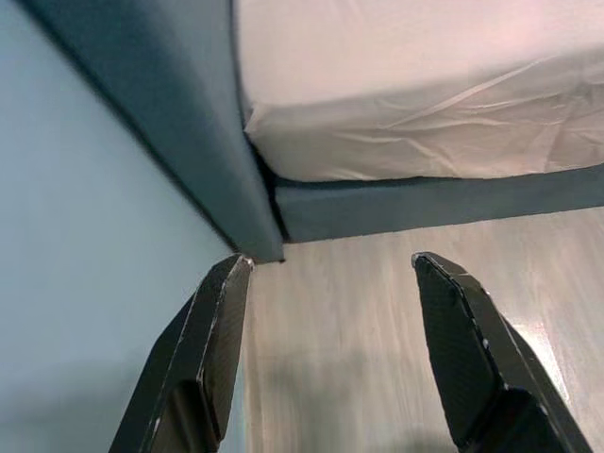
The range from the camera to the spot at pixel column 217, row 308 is 0.080 m.
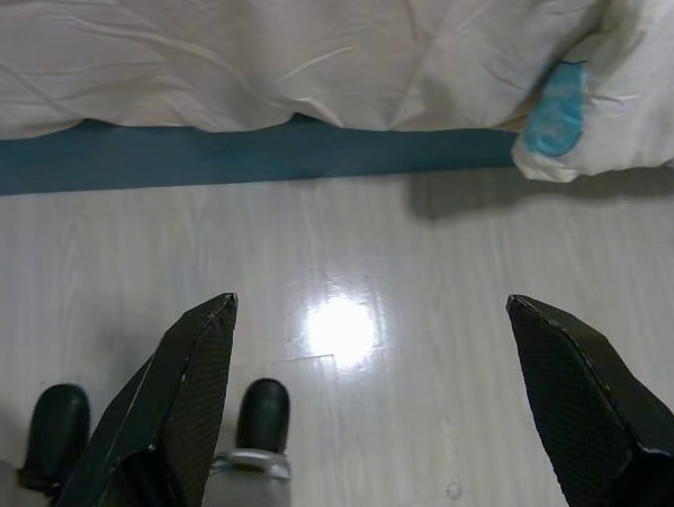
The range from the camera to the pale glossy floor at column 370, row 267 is 0.686 m.
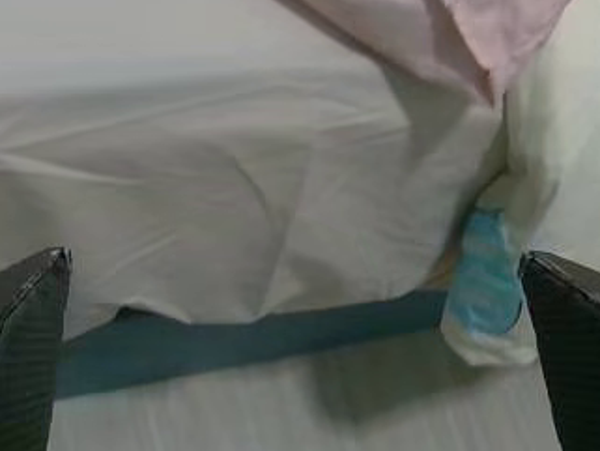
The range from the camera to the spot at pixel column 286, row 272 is 0.506 m.
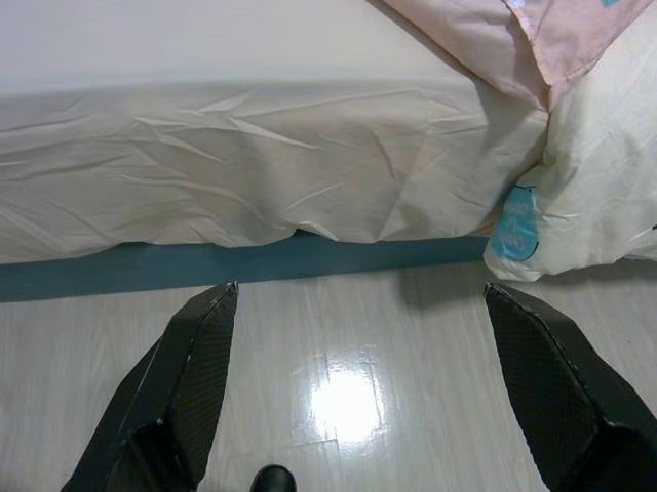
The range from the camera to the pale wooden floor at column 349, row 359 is 0.687 m.
